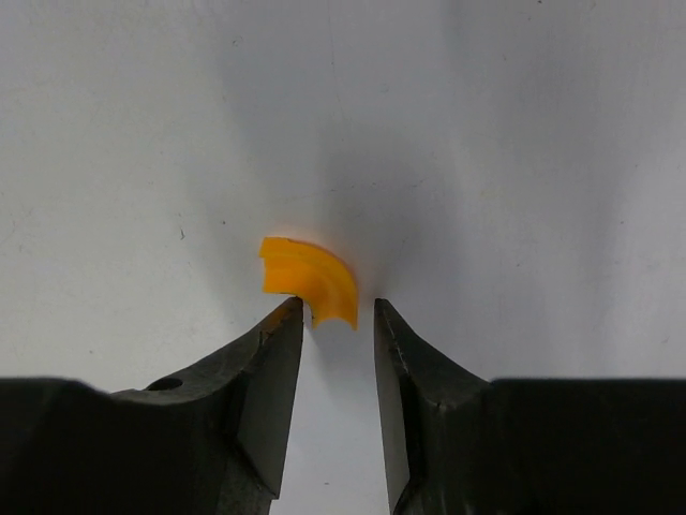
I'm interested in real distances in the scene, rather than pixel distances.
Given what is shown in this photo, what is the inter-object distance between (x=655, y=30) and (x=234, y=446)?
0.129 metres

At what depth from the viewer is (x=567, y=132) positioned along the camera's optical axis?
11.4 centimetres

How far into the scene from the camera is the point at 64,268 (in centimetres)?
14.6

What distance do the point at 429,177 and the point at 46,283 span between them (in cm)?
13.9

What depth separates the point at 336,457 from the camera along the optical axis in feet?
0.701

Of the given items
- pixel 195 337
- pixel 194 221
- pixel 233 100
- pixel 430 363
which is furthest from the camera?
pixel 195 337

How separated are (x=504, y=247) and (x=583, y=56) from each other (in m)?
0.058

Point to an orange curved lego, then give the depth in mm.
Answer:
(310, 279), 141 mm

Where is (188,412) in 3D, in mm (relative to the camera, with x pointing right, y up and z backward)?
(-20, -19, -51)

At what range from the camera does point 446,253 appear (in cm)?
13.8

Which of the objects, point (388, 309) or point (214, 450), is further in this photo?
point (388, 309)

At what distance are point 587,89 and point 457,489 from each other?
105 mm

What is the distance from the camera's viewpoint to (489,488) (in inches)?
1.34

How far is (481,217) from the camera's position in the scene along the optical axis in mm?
130

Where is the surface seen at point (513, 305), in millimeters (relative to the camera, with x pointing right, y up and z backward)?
(58, -18, -151)

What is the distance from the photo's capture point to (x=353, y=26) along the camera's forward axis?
0.100 metres

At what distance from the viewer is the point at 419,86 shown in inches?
4.25

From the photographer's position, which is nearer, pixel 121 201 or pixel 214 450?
pixel 214 450
